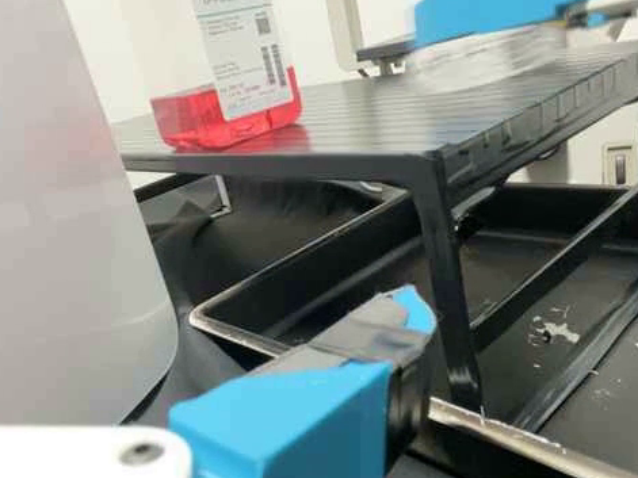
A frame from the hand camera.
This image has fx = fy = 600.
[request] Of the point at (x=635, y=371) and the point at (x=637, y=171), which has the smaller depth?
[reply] the point at (x=635, y=371)
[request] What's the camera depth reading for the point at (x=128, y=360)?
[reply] 38.4 centimetres
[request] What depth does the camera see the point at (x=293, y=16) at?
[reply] 87.5 centimetres
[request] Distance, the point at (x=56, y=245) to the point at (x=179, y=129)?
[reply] 9.7 centimetres
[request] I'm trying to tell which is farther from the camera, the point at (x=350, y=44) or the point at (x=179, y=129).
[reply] the point at (x=350, y=44)
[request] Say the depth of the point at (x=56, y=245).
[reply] 34.5 centimetres
